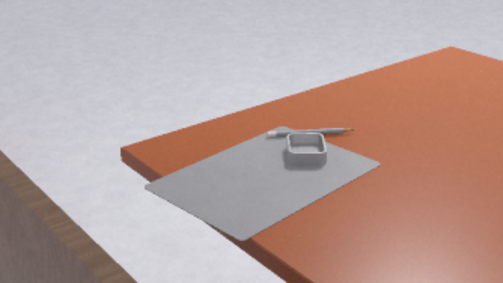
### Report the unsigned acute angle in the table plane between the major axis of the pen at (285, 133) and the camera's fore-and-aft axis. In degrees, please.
84°

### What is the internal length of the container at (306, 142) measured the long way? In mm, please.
70mm

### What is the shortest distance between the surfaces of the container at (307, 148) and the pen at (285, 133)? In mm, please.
30mm

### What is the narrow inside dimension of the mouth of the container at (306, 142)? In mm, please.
53mm

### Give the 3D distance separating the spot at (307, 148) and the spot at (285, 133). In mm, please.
60mm

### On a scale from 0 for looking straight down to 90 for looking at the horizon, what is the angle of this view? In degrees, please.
65°

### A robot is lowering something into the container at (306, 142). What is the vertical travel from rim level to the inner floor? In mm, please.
18mm

